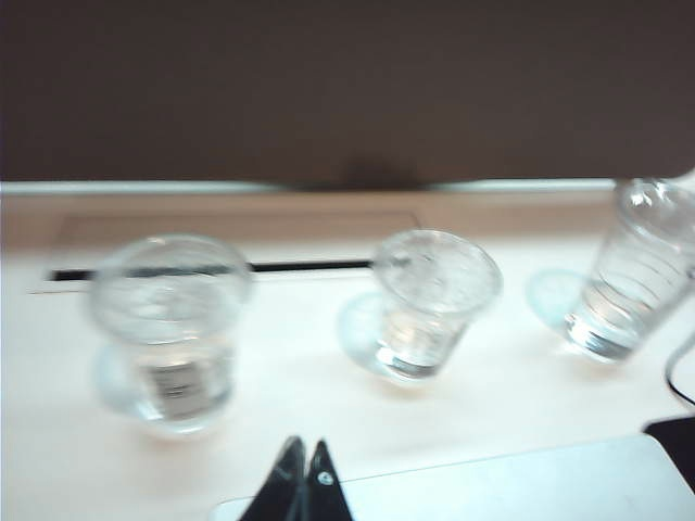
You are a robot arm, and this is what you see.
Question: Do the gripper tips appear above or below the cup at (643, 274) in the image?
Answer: below

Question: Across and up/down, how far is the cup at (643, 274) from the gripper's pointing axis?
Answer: right: 9.0 inches, down: 4.5 inches

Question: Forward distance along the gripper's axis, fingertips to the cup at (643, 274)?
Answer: 10.6 inches

